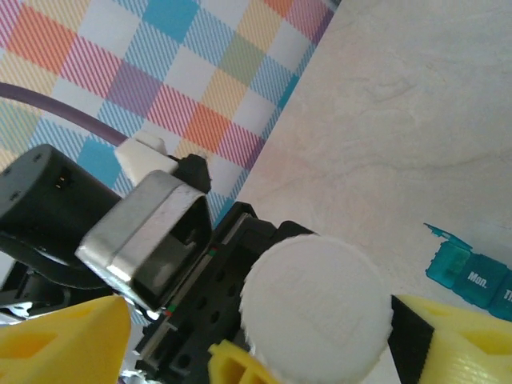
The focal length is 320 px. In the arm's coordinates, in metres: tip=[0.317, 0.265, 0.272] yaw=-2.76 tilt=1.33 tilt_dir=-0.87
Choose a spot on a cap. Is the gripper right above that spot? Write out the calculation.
Cap: at (316, 307)
Spot straight below the gripper: right of the image
Gap right in the image ≈ 0.019 m (measured in the arm's xy plane; from this camera angle, the point appears left of the landing spot)
Gap up in the image ≈ -0.003 m
Image right, in the arm's axes = (cos(yaw), sin(yaw)) = (cos(-2.76), sin(-2.76)) = (-0.928, -0.372)
Image up, in the arm's axes = (-sin(yaw), cos(yaw)) = (0.372, -0.928)
Move = gap right × image right + gap up × image up = 0.019 × (-0.928, -0.372) + (-0.003) × (0.372, -0.928) = (-0.019, -0.004) m
Target = tip + move = (0.317, 0.265) + (-0.019, -0.004) = (0.298, 0.261) m
Distance to move = √((-0.019)² + (-0.004)²) = 0.019 m
Lined up (within 0.02 m)? 0.019 < 0.02, so yes
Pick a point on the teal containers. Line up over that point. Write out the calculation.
Teal containers: at (468, 276)
Spot straight below the gripper: right of the image
Gap right in the image ≈ -0.007 m
Gap up in the image ≈ 0.085 m
Image right, in the arm's axes = (cos(yaw), sin(yaw)) = (cos(-2.76), sin(-2.76)) = (-0.928, -0.372)
Image up, in the arm's axes = (-sin(yaw), cos(yaw)) = (0.372, -0.928)
Move = gap right × image right + gap up × image up = -0.007 × (-0.928, -0.372) + 0.085 × (0.372, -0.928) = (0.038, -0.076) m
Target = tip + move = (0.317, 0.265) + (0.038, -0.076) = (0.355, 0.189) m
Distance to move = √(0.038² + (-0.076)²) = 0.085 m
Lined up before moving (within 0.02 m)? 0.085 ≥ 0.02, so no
